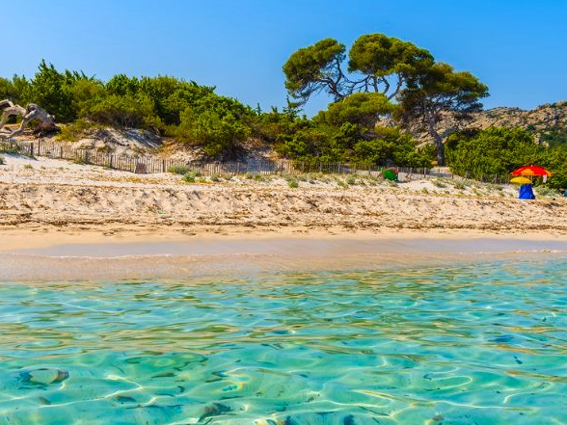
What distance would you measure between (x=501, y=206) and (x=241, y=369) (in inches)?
864

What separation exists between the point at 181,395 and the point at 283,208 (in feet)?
51.3

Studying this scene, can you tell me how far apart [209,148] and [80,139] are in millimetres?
8031

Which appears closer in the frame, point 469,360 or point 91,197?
point 469,360

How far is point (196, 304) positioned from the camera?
20.1 feet

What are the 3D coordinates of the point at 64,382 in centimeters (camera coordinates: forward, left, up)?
(327, 140, -108)

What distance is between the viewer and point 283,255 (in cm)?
1090

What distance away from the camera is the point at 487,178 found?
113 feet

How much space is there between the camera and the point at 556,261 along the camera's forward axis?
1180 cm

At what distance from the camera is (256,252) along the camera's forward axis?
11.2m

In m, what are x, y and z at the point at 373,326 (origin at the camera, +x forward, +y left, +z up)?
(5.26, -0.86, -1.12)

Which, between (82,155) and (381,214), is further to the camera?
(82,155)

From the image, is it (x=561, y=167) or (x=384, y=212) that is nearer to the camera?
(x=384, y=212)

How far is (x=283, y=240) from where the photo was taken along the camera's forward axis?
514 inches

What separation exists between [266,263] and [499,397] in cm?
668

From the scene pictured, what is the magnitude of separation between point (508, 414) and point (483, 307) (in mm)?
3495

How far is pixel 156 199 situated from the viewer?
1739cm

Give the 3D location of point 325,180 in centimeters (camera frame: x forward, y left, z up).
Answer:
(2727, -202, 154)

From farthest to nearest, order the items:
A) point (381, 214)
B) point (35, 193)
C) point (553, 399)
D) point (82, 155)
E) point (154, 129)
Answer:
point (154, 129), point (82, 155), point (381, 214), point (35, 193), point (553, 399)

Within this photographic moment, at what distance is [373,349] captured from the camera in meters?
4.37

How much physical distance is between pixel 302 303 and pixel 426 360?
97.6 inches

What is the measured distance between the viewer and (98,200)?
648 inches

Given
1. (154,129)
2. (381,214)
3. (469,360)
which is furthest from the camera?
(154,129)
